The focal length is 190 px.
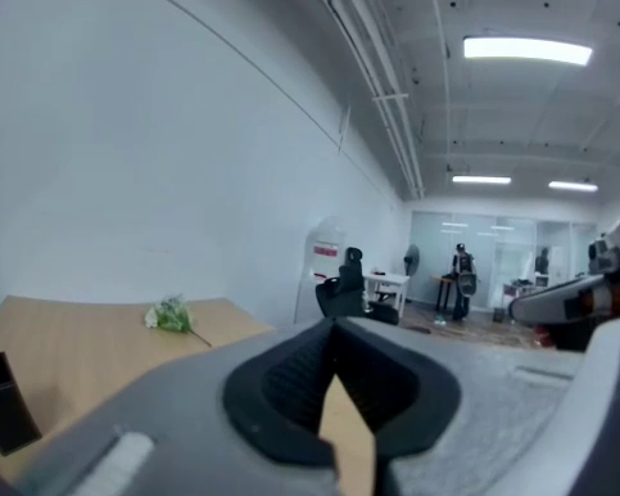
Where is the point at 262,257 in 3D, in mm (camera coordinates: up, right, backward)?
(-65, -305, -1240)

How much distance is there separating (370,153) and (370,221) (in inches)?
40.75

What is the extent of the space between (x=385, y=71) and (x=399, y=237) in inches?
153.05

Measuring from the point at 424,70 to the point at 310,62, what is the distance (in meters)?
1.894

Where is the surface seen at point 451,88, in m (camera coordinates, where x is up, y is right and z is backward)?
(2.373, 2.114, -1.871)

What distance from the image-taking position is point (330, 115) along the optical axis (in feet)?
5.280

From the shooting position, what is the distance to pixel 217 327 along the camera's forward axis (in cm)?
71.8

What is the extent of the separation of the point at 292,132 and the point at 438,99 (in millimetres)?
2754

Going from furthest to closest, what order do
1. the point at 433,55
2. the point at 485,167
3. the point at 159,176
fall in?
the point at 485,167 > the point at 433,55 > the point at 159,176

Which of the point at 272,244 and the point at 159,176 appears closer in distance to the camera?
the point at 159,176

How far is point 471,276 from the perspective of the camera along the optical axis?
9.926 ft

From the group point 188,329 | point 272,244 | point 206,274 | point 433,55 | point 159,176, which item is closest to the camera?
point 188,329

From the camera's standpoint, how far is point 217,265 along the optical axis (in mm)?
995

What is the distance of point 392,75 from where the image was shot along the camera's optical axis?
1254mm

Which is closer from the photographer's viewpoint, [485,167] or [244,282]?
[244,282]

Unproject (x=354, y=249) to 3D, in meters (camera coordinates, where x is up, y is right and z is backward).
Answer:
(-0.028, 0.531, -2.249)

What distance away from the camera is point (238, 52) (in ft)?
2.520

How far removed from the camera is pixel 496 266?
10.978ft

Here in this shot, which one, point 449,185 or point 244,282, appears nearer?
point 244,282

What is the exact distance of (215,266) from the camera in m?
0.984

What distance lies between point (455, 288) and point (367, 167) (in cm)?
347.2

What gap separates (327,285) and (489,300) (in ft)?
15.263

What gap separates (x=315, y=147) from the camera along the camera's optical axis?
1.506 metres
